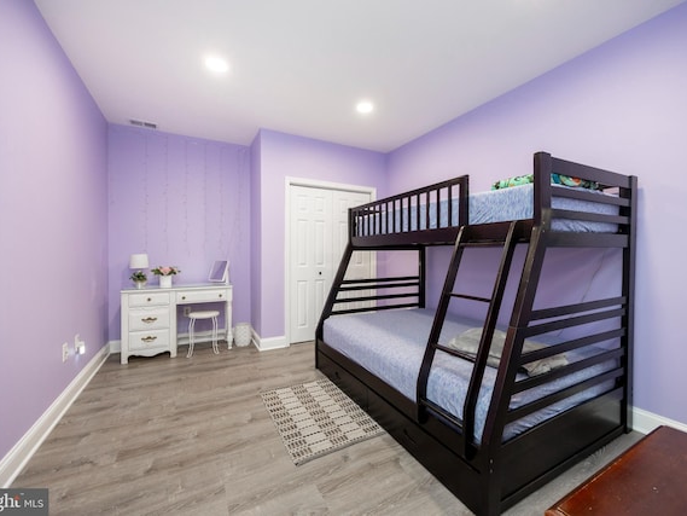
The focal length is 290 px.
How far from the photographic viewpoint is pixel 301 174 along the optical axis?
11.7 ft

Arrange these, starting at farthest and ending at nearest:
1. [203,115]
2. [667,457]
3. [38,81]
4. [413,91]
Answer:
[203,115]
[413,91]
[38,81]
[667,457]

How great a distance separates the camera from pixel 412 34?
192cm

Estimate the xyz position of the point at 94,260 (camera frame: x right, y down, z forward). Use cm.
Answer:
(-246, 2, 293)

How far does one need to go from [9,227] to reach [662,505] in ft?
9.10

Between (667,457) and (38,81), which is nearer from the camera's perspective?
(667,457)

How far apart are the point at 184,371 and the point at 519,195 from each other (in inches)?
124

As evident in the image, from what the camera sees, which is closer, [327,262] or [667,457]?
[667,457]

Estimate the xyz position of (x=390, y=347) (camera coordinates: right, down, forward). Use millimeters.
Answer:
(322, 597, 1918)

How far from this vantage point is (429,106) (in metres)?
2.87

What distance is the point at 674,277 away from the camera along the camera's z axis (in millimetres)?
1663

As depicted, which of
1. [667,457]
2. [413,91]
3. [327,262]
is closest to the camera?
[667,457]

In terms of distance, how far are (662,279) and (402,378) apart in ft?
5.62

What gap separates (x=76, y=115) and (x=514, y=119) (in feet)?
12.2

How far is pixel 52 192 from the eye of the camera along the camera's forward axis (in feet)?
6.67

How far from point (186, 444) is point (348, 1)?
2.79 meters

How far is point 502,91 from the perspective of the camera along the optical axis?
8.37ft

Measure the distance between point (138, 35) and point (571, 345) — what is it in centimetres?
323

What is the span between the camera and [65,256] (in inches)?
88.8

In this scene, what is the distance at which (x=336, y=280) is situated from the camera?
2.86m

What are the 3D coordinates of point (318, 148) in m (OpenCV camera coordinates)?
(-0.31, -1.40, 3.68)

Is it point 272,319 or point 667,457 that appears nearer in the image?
point 667,457

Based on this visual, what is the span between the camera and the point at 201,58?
86.0 inches
